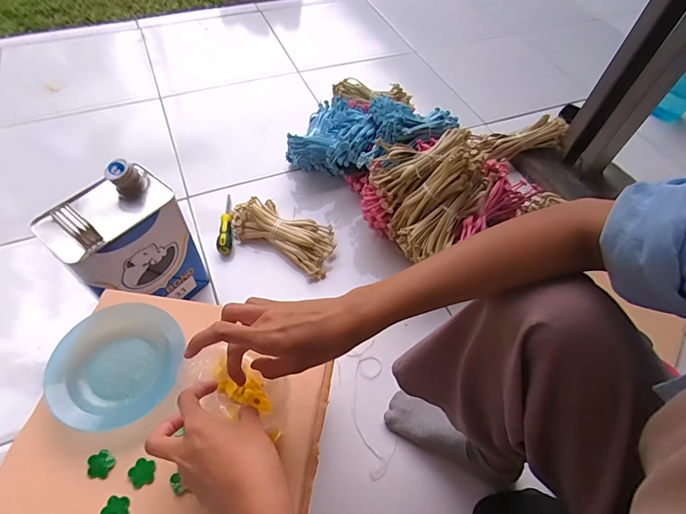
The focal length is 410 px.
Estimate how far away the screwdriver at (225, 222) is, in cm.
85.2
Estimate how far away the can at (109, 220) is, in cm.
65.2
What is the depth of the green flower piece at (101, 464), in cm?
38.2
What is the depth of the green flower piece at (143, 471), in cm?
38.1
